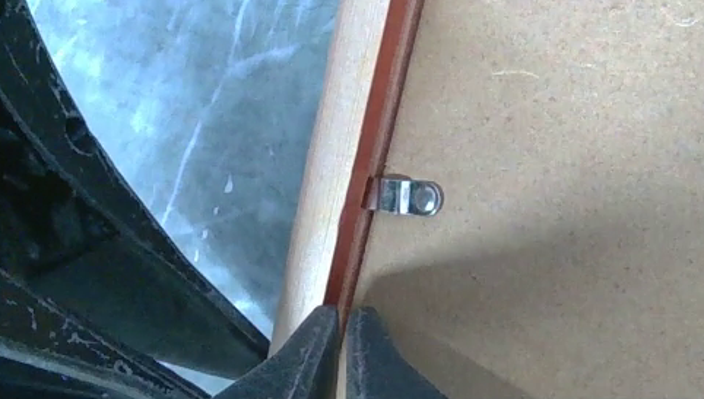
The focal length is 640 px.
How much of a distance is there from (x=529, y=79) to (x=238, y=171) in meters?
0.102

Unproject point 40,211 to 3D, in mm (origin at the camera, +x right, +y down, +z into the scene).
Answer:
(-72, 3, 147)

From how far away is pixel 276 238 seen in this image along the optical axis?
7.39 inches

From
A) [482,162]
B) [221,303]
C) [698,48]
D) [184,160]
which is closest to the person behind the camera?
[698,48]

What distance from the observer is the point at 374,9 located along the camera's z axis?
0.447ft

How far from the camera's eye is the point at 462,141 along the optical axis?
0.441 ft

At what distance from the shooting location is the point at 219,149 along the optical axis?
203mm

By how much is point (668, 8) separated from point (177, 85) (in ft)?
0.513

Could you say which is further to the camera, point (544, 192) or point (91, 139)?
point (91, 139)

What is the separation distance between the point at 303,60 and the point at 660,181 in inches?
4.02

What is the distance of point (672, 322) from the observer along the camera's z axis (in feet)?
0.354

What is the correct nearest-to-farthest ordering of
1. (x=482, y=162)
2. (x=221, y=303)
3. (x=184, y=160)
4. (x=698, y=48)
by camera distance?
(x=698, y=48) → (x=482, y=162) → (x=221, y=303) → (x=184, y=160)

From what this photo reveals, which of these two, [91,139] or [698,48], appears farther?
[91,139]

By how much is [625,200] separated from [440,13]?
0.055m

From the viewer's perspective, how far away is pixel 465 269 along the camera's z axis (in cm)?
13.5

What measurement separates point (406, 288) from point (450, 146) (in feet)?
0.111

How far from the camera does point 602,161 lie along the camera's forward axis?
0.380 feet

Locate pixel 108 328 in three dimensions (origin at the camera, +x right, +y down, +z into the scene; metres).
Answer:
(-0.065, 0.034, 0.168)

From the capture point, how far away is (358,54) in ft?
0.457

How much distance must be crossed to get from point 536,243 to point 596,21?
0.043 m

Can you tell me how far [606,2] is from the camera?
0.115 meters

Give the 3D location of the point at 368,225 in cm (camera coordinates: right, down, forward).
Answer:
(0.4, 0.6, 15.0)

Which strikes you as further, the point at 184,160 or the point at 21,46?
the point at 184,160
